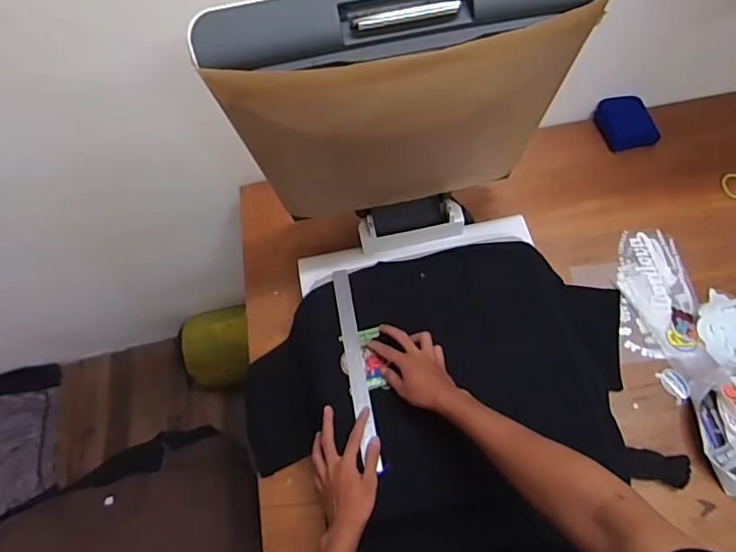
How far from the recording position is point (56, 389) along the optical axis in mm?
1760

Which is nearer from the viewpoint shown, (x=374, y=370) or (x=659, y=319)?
(x=374, y=370)

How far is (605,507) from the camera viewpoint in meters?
0.444

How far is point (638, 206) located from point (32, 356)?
6.511 feet

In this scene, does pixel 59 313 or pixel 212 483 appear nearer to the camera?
pixel 212 483

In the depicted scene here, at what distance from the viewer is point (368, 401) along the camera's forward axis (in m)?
0.763

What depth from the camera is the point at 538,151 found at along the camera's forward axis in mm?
1011

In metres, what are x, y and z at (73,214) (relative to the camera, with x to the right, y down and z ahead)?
(-0.951, -0.200, 1.709)

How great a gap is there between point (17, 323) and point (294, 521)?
1.488 metres

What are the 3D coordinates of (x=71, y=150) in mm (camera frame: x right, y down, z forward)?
(-918, -390, 1635)

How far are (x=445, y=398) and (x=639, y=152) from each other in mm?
765

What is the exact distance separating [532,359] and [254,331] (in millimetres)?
500

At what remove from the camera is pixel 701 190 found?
1010 millimetres

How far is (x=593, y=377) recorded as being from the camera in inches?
30.87

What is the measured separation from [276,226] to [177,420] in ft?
3.278

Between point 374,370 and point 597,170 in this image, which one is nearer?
point 374,370

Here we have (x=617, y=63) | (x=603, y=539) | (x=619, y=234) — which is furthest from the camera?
(x=617, y=63)

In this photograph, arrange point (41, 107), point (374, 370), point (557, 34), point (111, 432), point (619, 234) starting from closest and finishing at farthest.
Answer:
point (557, 34) → point (374, 370) → point (619, 234) → point (41, 107) → point (111, 432)

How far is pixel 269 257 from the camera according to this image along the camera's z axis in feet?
3.385

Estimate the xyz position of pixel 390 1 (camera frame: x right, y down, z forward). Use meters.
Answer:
(0.023, -0.272, 0.495)

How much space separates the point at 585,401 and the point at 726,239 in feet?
1.788

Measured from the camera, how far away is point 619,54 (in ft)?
3.534

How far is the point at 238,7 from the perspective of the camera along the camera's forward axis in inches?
18.67
